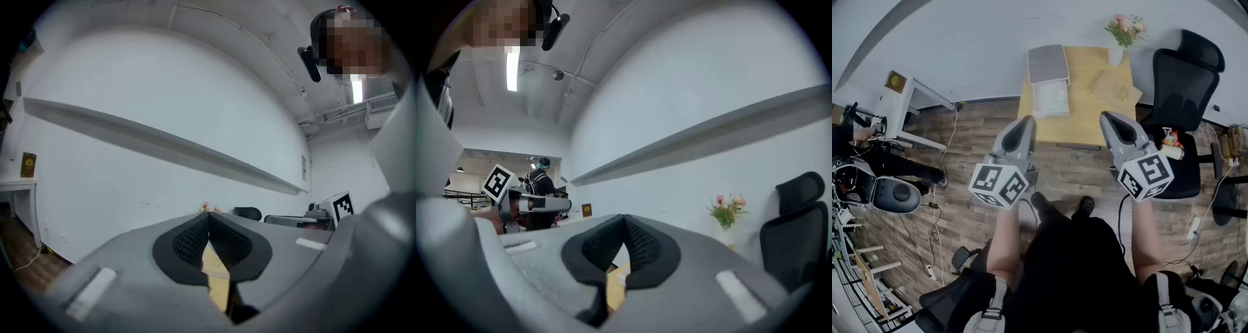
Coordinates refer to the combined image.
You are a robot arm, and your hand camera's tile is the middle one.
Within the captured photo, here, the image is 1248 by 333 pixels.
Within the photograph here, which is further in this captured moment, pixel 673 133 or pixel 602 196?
pixel 602 196

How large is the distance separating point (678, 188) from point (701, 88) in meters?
0.70

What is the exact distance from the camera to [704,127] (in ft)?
1.58

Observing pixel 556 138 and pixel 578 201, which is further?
pixel 556 138

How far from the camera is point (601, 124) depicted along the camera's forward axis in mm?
1307

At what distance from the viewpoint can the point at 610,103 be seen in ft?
3.94

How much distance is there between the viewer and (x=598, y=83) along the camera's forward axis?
1661 mm

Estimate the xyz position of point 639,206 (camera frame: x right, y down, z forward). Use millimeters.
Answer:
(154, 397, 912)

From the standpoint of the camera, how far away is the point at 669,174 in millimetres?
736

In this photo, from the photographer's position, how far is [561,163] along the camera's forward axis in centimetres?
266.5

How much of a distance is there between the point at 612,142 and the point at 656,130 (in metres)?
0.53

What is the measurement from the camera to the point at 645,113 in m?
0.75

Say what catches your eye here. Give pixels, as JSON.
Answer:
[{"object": "black chair", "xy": [796, 224]}, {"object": "person", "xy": [541, 182]}]

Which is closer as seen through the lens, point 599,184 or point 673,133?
point 673,133

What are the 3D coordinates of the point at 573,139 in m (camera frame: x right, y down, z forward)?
(-1.393, -0.712, 2.487)

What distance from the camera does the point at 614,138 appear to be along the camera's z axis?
1.03 metres

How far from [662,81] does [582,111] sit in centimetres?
219.9

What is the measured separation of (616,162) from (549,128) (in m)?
2.96
